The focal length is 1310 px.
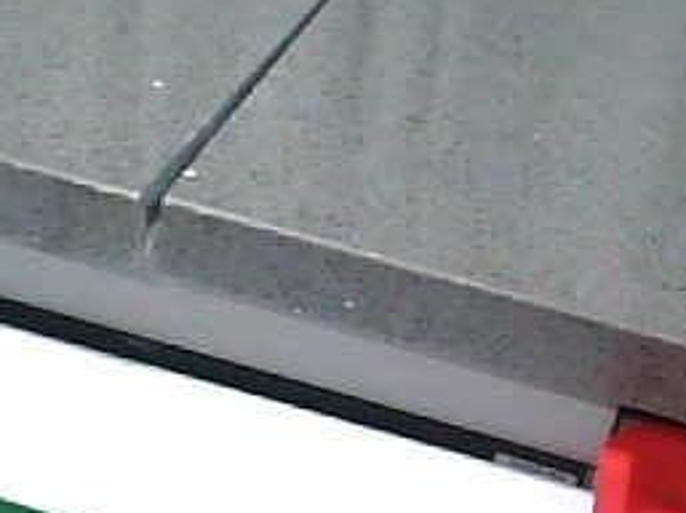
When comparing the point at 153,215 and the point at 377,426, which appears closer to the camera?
the point at 153,215

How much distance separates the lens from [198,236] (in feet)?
1.889

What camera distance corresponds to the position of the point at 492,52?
2.584 ft

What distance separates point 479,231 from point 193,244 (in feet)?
0.423

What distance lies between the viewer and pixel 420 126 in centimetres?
67.8

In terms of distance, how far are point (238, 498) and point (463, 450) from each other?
0.376 feet

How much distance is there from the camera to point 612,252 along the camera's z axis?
600 millimetres

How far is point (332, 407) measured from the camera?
62.0cm

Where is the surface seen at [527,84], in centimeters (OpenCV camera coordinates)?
(10.5, -9.8, 75.2)

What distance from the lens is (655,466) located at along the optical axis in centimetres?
58.2

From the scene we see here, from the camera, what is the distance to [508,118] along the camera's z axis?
0.707 meters

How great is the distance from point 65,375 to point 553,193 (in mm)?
249

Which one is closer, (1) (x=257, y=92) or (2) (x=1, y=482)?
(2) (x=1, y=482)

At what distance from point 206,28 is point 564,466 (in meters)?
0.316

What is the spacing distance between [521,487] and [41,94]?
0.294 m

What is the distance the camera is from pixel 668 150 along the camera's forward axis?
0.705 meters

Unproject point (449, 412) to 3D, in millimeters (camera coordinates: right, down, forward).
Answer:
(49, 72, 604)

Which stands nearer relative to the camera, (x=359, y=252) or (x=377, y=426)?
(x=359, y=252)

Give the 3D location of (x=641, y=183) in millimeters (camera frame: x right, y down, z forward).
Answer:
(152, -37, 668)

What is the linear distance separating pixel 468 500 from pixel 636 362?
9.9 centimetres

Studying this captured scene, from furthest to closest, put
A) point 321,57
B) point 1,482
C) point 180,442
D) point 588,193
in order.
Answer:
point 321,57 → point 588,193 → point 180,442 → point 1,482

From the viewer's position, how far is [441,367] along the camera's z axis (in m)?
0.589

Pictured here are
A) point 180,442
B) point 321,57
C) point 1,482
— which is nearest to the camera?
point 1,482
